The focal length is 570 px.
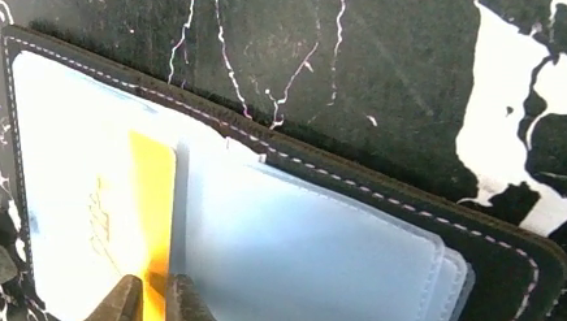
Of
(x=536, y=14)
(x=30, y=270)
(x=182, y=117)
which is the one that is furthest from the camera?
(x=30, y=270)

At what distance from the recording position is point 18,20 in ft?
0.550

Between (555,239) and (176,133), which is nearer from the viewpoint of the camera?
(555,239)

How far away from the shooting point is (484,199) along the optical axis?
10.6 centimetres

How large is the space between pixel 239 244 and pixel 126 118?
4.3cm

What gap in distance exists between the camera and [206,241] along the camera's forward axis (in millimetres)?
137

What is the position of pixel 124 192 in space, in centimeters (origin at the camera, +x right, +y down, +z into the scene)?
(-4.3, 0.9, 14.9)

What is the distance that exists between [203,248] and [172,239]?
0.010 meters

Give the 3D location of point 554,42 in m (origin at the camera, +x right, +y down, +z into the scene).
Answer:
(0.039, -0.017, 0.093)

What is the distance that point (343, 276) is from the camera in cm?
11.8

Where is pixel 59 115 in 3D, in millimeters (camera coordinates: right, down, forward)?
(-64, -13, 155)

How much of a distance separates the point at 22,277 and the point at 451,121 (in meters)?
0.194

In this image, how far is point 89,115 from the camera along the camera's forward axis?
0.484 ft

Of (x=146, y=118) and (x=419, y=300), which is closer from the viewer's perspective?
(x=419, y=300)

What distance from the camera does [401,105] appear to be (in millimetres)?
109

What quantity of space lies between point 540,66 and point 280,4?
0.156ft

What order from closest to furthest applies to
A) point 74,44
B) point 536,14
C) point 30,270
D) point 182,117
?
1. point 536,14
2. point 182,117
3. point 74,44
4. point 30,270

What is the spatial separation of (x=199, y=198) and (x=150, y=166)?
0.017m

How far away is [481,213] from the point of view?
10.3 cm

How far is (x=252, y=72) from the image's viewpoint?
4.92 inches

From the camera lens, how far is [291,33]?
0.117 meters

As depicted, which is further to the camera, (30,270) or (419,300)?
(30,270)

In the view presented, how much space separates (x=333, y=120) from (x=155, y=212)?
54 mm
